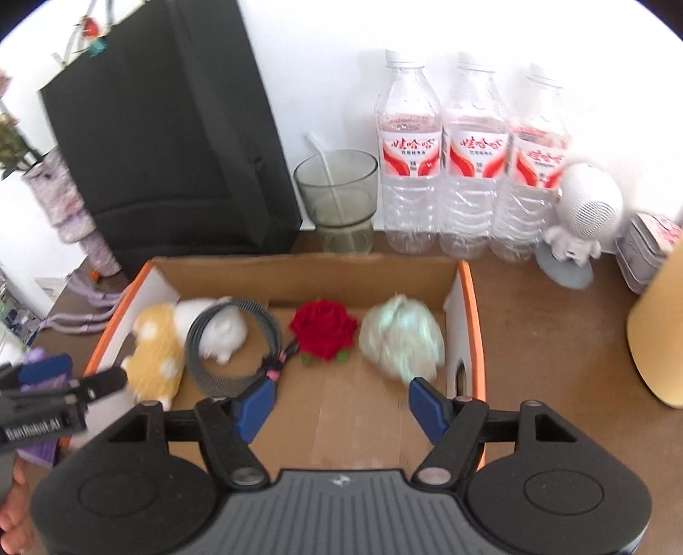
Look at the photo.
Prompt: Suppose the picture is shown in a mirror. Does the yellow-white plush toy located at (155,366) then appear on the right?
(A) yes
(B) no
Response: (A) yes

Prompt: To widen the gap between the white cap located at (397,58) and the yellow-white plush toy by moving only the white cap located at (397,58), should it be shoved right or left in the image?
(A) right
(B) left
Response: (A) right

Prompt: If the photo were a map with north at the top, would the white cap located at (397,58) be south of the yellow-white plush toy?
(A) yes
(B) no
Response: (B) no

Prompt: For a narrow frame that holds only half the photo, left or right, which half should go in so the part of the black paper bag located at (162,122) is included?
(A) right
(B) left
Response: (B) left

